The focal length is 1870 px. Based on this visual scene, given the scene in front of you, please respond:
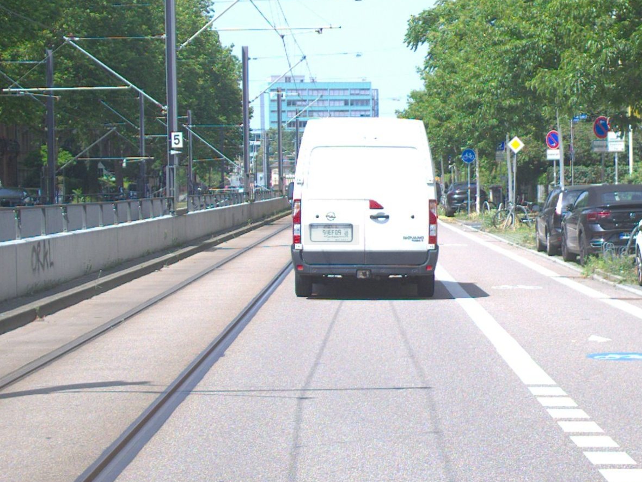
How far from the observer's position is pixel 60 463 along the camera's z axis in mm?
10731

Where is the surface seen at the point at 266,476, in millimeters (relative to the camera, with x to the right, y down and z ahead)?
(-303, 1285, 10320)

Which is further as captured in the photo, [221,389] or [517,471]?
[221,389]

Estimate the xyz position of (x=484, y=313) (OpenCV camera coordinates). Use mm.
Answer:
(2070, 908, 23520)

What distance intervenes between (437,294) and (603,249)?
32.0 ft

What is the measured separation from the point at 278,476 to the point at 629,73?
73.9ft

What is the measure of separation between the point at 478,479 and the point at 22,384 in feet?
20.1

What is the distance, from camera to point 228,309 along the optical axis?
24.2m

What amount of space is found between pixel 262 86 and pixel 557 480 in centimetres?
6653

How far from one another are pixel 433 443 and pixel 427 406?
1.83 meters

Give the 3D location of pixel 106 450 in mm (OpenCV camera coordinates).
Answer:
(-1288, 1248, 11294)

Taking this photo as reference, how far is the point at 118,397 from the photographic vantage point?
552 inches

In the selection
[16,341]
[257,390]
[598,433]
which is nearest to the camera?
[598,433]

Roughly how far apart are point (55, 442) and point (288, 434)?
1475 millimetres

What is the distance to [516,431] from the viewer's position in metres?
12.2

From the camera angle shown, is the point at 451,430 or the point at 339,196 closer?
the point at 451,430

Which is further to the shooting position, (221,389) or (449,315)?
(449,315)

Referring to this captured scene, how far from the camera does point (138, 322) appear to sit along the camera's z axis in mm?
22357

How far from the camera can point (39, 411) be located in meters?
13.3

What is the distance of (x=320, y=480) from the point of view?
10.1 metres

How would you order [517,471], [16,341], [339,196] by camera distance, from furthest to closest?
[339,196] → [16,341] → [517,471]

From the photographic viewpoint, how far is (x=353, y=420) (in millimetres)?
12725

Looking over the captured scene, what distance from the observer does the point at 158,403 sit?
13.7 metres
